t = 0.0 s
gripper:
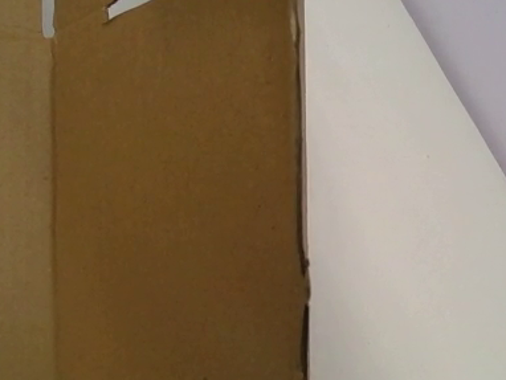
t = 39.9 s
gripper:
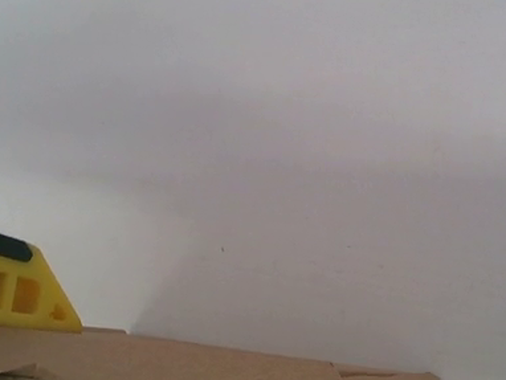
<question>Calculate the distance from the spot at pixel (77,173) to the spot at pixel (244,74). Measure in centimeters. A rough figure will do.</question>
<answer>12</answer>
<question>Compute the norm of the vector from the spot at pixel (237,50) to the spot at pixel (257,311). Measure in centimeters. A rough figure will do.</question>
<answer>14</answer>
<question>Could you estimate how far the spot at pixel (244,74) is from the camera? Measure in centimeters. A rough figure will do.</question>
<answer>28</answer>
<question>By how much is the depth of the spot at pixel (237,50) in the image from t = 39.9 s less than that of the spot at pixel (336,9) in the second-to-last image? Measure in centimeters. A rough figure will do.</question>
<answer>14</answer>
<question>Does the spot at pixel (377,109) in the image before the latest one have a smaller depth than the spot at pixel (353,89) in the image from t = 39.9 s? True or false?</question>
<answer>false</answer>
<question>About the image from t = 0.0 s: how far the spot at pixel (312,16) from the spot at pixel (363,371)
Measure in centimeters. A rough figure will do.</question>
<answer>27</answer>
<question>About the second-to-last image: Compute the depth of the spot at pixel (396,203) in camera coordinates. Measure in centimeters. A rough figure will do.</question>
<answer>36</answer>
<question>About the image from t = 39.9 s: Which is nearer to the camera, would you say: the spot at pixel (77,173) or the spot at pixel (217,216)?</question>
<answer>spot at pixel (217,216)</answer>
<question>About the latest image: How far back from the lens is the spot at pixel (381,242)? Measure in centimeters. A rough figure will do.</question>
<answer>21</answer>
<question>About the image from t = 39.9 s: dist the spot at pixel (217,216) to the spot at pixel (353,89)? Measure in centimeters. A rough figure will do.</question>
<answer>9</answer>
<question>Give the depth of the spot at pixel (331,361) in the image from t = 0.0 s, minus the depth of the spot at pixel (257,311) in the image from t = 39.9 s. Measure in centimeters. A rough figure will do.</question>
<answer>4</answer>
